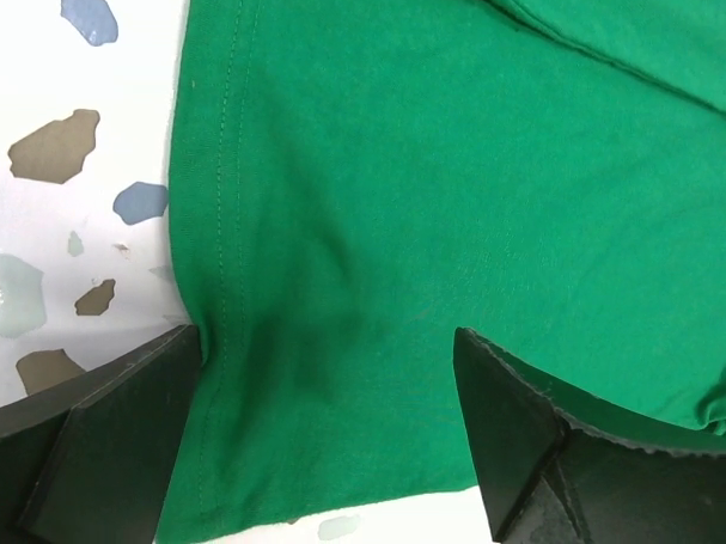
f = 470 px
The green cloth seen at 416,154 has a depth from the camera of 0.175 m.
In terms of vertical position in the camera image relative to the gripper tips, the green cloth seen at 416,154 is further up.
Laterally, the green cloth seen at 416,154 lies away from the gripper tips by 0.033 m right.
